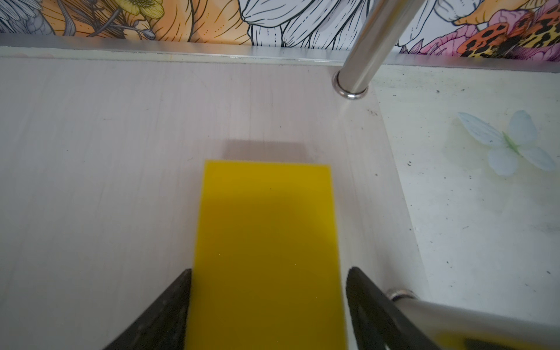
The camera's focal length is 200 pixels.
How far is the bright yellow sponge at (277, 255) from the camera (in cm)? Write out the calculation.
Physical span ≈ 6.9 cm
Endpoints: (194, 255), (338, 255)
Apparent span = 338 - 194 = 144 px
Distance = focal length · physical span / apparent span = 200 · 6.9 / 144 = 9.6 cm
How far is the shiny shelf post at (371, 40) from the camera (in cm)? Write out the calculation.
Physical span ≈ 2.3 cm
Endpoints: (360, 33), (389, 51)
Apparent span = √((389 - 360)² + (51 - 33)²) = 34 px
Distance = focal length · physical span / apparent span = 200 · 2.3 / 34 = 13.5 cm
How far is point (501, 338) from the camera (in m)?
0.063
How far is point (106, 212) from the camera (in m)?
0.119
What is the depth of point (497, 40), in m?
0.298
